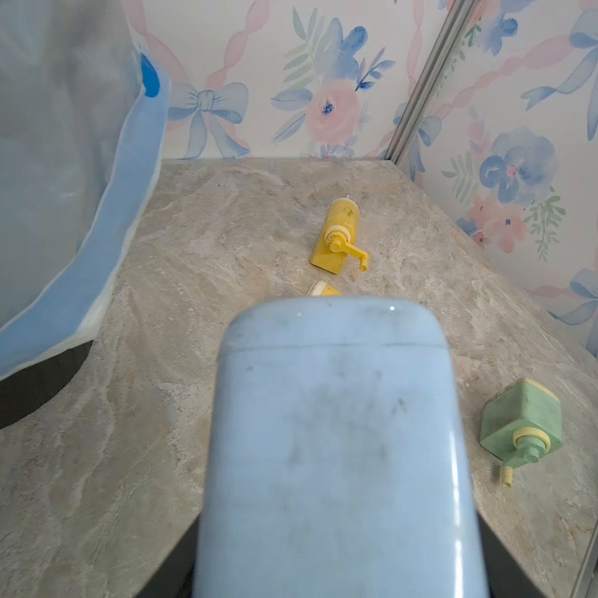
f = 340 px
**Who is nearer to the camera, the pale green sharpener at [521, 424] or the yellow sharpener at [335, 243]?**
pale green sharpener

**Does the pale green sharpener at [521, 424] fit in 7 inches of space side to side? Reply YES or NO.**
YES

